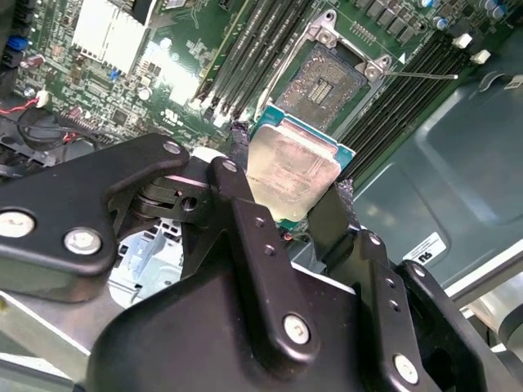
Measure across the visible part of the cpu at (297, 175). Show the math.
Actual size ≈ 4.2 cm
Edge pixels: (248, 146), (325, 192)
Size in the image = √((325 - 248)² + (192 - 146)²) = 90 px
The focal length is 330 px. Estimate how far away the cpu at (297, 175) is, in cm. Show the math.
Depth = focal length · actual size / size in the image = 330 · 4.2 / 90 = 15.4 cm
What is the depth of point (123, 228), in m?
0.10
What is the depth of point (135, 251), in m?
0.31
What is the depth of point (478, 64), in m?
0.24
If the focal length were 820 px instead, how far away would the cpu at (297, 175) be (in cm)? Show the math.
Depth = focal length · actual size / size in the image = 820 · 4.2 / 90 = 38.3 cm
